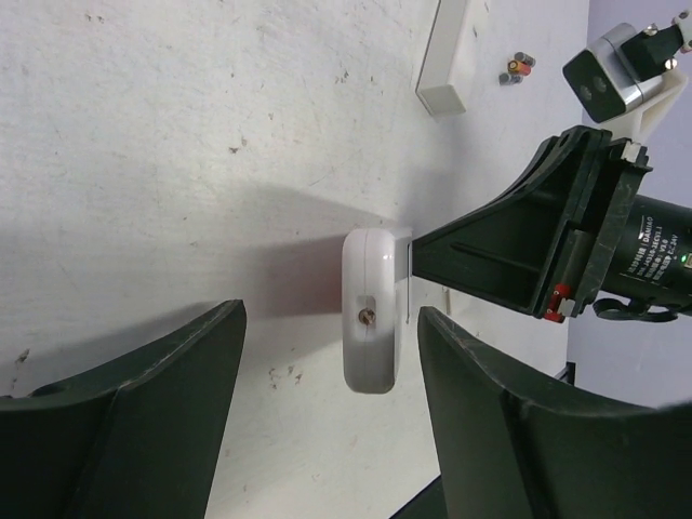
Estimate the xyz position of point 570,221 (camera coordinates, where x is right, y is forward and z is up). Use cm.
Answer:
(11.2, 20.9, 2.1)

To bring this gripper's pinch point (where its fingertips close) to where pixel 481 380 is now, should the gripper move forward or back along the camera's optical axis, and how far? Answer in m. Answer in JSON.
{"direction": "back", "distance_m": 0.067}

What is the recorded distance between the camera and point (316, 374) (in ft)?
0.701

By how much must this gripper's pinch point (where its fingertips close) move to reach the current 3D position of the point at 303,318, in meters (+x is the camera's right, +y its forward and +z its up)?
(-0.014, 0.054, -0.009)

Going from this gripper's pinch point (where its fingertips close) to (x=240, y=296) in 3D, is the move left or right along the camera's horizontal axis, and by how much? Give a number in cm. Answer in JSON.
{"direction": "left", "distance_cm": 3.7}

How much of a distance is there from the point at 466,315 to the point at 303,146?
22.8cm

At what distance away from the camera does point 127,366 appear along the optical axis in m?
0.089

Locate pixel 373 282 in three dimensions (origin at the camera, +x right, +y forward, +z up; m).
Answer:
(0.010, 0.147, -0.006)

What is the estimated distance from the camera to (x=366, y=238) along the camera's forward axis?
148 millimetres

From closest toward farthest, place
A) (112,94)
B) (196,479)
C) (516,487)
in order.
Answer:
1. (516,487)
2. (196,479)
3. (112,94)

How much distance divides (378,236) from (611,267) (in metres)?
0.142

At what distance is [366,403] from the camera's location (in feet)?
0.819

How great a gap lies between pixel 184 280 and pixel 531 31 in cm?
47.9

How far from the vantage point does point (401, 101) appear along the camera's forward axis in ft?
0.854

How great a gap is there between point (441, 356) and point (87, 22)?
0.139 meters

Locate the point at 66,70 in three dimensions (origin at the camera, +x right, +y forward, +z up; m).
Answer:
(-0.079, 0.119, 0.055)

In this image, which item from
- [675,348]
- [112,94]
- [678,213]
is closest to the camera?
[112,94]

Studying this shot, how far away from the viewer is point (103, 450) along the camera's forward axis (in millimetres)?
65

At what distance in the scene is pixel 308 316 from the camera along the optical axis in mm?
206

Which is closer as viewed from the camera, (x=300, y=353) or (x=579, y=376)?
(x=300, y=353)

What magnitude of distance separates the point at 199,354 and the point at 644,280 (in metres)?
0.219

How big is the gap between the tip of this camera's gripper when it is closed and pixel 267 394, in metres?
0.063

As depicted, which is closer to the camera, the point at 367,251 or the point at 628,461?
the point at 628,461

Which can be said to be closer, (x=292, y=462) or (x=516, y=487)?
(x=516, y=487)

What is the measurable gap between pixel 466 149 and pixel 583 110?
0.498 m

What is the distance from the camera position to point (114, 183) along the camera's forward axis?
13.2 centimetres

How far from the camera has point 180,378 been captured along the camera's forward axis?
95mm
